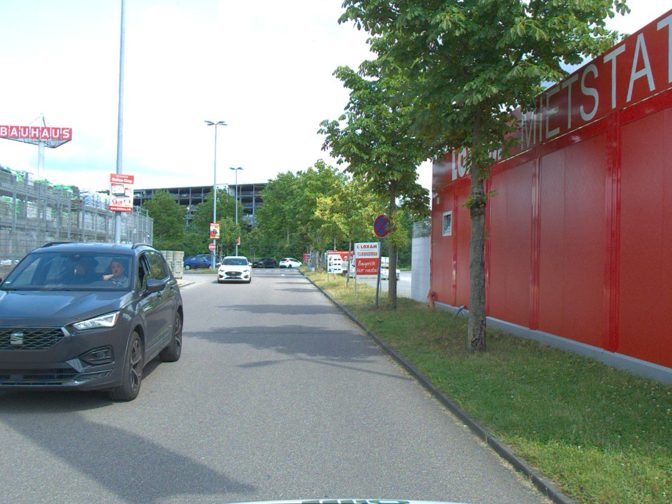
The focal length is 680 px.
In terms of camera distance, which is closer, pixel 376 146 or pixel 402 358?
pixel 402 358

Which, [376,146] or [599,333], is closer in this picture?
[599,333]

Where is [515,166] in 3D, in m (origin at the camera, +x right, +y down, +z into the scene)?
(3.02, -1.37, 11.50)

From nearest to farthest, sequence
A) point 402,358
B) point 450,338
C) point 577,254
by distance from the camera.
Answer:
1. point 577,254
2. point 402,358
3. point 450,338

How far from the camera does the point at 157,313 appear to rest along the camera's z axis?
841 centimetres

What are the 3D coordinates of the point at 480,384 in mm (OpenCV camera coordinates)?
(1585, 1382, 7482)

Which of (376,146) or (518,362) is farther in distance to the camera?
(376,146)

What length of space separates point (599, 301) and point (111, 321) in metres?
5.78

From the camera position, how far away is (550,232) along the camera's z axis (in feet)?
32.8

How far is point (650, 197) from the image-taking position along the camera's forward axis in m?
7.33

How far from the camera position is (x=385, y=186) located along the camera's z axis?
728 inches

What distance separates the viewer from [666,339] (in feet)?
23.0

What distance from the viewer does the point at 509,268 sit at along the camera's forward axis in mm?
11718

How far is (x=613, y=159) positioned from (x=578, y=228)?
1.21 m

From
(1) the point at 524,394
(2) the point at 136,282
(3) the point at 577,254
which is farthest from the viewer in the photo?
(3) the point at 577,254

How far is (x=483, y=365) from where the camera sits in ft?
27.9

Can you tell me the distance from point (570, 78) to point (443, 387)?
4543 millimetres

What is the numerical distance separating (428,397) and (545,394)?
1336 millimetres

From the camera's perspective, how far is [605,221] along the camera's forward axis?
8304 millimetres

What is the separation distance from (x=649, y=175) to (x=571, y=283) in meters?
2.27

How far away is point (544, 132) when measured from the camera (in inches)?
406

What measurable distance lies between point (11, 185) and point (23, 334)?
22.0m

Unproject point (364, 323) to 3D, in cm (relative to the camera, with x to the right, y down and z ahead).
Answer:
(63, 149, 1476)
